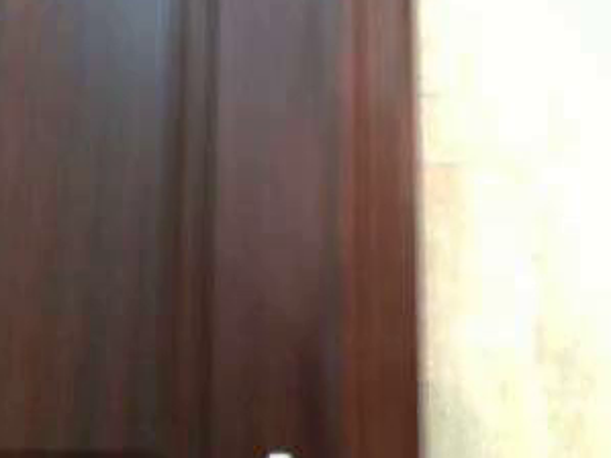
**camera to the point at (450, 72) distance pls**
It's about 50.0cm away.

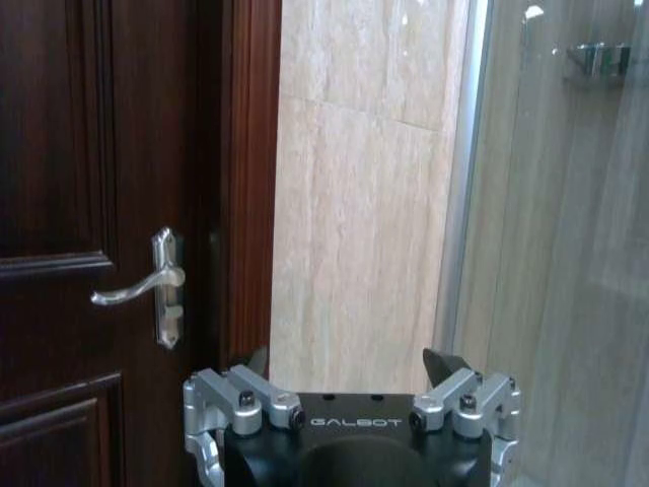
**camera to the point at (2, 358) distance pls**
It's about 41.7cm away.

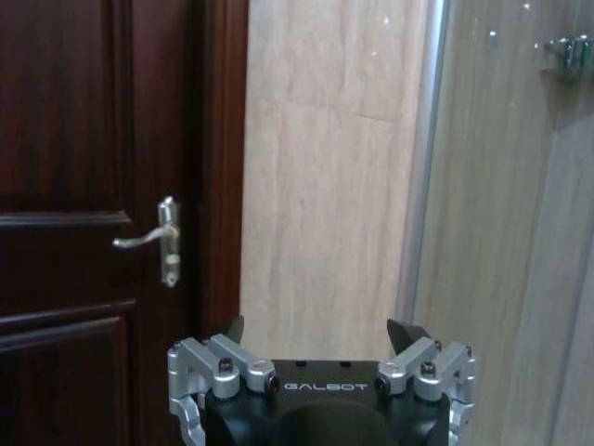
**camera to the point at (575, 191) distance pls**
It's about 57.1cm away.

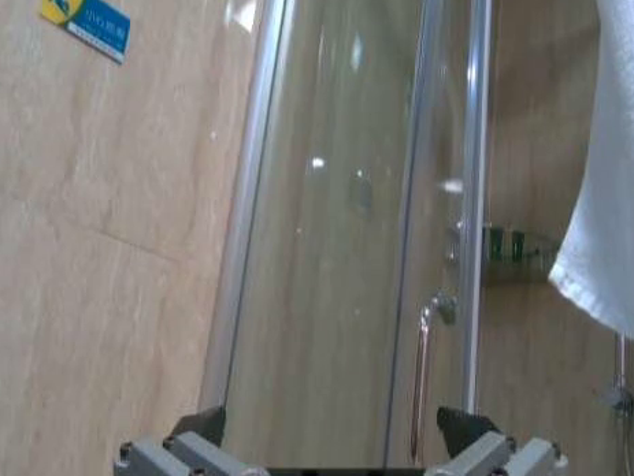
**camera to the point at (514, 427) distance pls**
It's about 121.9cm away.

